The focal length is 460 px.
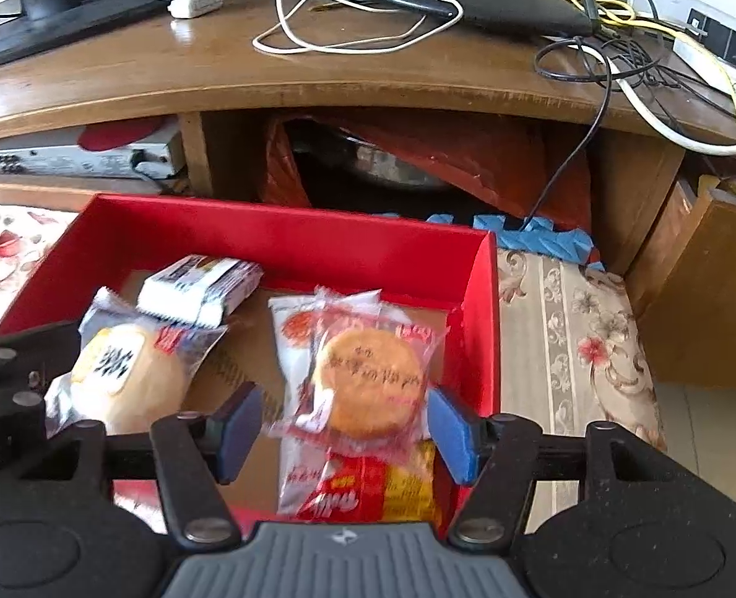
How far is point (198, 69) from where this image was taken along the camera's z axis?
293mm

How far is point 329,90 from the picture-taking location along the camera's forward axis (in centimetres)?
27.4

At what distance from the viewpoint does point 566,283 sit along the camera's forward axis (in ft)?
1.05

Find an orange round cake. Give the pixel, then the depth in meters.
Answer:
[371,383], 0.204 meters

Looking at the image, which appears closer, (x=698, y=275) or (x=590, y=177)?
(x=698, y=275)

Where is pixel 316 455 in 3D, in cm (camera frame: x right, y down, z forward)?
(-2.7, 8.3, 23.3)

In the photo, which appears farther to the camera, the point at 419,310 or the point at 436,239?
the point at 419,310

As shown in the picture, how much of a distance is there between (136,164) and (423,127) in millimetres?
253

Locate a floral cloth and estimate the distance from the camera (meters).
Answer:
(575, 351), 0.290 meters

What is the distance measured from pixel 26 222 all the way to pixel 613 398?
518 mm

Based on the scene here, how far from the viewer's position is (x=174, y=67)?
298 millimetres

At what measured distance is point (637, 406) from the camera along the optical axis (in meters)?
0.26

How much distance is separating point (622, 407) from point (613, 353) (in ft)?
0.13

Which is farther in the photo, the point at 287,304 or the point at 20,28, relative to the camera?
the point at 20,28

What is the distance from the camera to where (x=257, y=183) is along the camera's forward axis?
39.7 cm

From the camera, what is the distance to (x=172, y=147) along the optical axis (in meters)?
0.35

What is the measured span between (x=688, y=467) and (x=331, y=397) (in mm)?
572

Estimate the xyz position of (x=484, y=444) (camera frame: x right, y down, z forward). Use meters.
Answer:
(0.026, 0.032, 0.097)

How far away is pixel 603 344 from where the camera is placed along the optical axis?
29.1 cm

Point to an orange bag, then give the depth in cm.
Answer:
[463,160], 37.7 cm

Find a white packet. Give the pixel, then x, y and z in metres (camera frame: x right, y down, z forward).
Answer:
(200, 290), at (-0.099, -0.005, 0.261)
